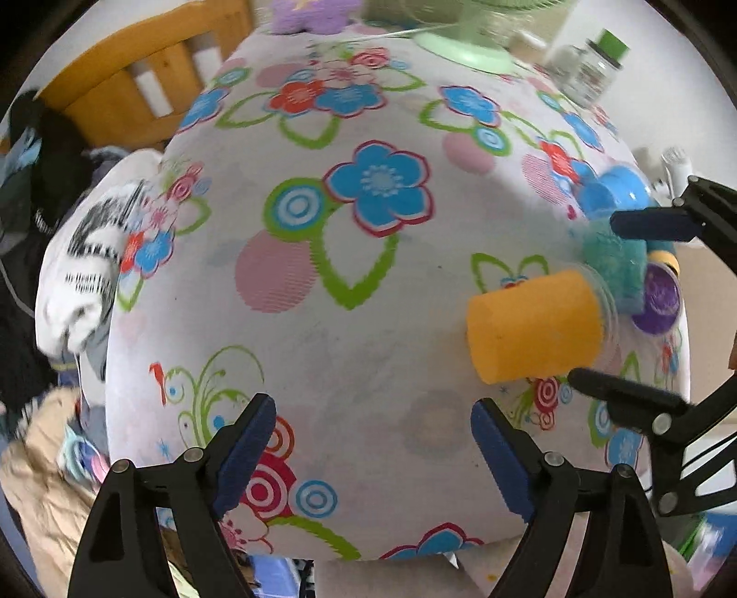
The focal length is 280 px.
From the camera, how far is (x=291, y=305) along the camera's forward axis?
0.177 m

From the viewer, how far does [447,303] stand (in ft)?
0.615

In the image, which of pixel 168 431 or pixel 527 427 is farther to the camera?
pixel 527 427

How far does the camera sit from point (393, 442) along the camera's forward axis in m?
0.166

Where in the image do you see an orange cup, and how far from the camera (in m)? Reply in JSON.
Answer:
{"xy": [535, 324], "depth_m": 0.130}

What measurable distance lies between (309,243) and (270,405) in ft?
0.387

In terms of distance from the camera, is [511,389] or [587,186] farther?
[587,186]

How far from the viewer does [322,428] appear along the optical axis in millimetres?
164

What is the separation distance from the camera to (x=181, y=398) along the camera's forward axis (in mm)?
156

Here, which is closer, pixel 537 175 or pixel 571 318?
pixel 571 318

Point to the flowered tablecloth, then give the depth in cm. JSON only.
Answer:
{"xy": [350, 285], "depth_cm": 18.3}

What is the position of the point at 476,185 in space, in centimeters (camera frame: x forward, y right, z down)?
(21.2, 9.0, -11.6)

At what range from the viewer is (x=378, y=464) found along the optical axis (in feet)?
0.532

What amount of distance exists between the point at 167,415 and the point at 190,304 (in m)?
0.081

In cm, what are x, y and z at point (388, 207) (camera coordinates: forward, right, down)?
(19.8, 1.3, -8.4)

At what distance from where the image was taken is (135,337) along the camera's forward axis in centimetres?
15.9

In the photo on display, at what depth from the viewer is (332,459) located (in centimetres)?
16.0

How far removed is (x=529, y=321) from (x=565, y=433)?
0.416 feet

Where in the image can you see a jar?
(594, 69)

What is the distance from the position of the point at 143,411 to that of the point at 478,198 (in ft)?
1.022
